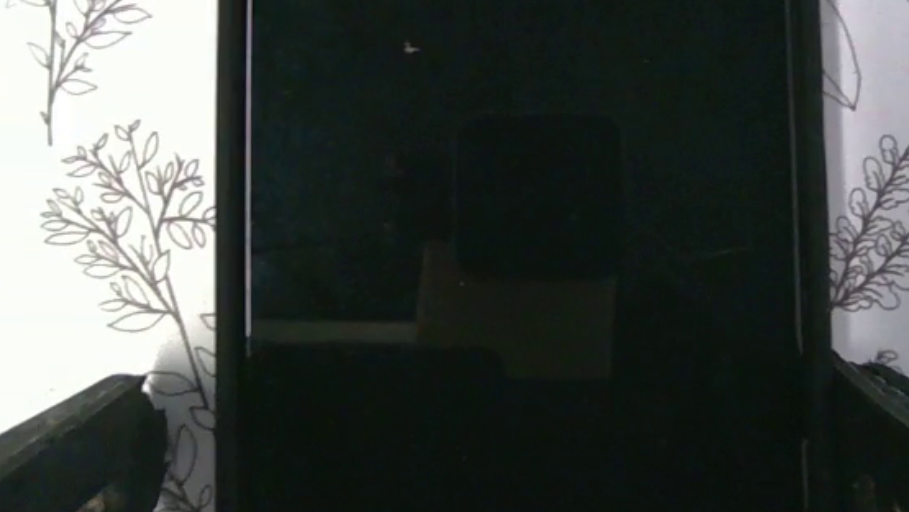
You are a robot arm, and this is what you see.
> What horizontal-and-vertical displacement aligns the gripper with the thin dark phone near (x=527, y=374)?
4 mm right, 5 mm up.
